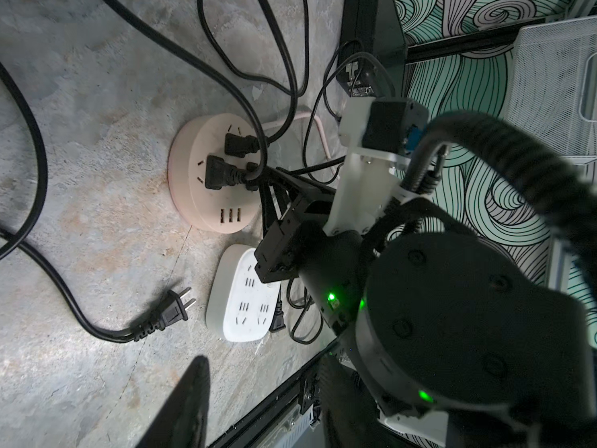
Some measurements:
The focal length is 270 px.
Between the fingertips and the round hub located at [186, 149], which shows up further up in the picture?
The round hub located at [186, 149] is further up in the picture.

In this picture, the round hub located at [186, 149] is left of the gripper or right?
To bring the tool in line with the round hub located at [186, 149], nudge it left.

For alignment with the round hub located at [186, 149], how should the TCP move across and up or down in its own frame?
Aligning the claw with the round hub located at [186, 149] in the tool frame takes 6.6cm to the left and 2.8cm up.

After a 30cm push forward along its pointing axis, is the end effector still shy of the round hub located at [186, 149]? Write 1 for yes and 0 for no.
0

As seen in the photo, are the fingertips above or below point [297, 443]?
In the photo, the fingertips are above point [297, 443].

